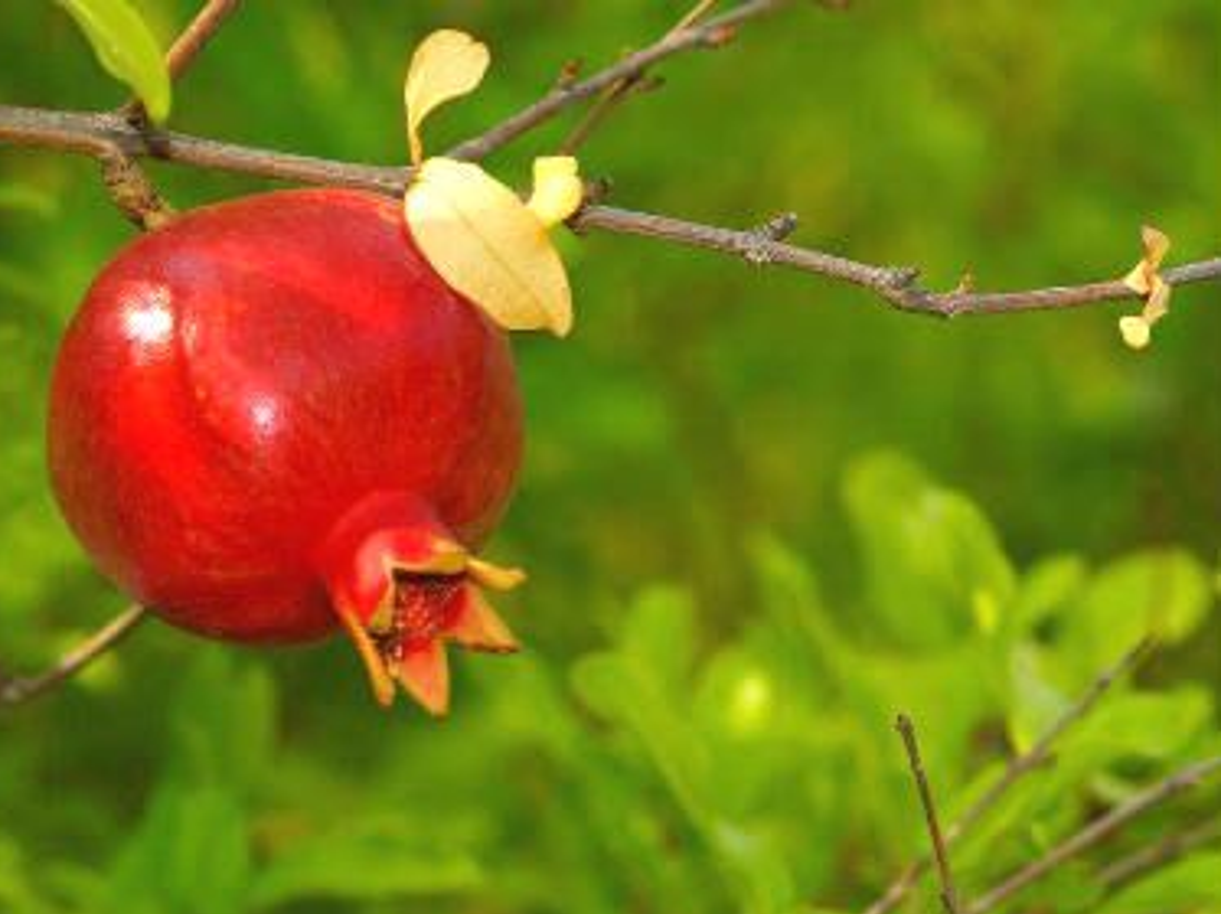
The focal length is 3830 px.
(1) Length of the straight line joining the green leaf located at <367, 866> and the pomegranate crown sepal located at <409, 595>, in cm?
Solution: Approximately 21.1 cm.
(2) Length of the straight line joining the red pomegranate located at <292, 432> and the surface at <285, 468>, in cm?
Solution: Approximately 0.6 cm.
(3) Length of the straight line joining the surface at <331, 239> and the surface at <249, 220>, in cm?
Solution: Approximately 1.4 cm.
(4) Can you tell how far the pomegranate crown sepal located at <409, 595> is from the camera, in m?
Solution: Its depth is about 0.626 m.
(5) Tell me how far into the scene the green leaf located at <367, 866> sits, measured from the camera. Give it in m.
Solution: The camera is 0.827 m from the green leaf located at <367, 866>.
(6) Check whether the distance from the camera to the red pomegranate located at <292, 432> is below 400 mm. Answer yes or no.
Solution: No.
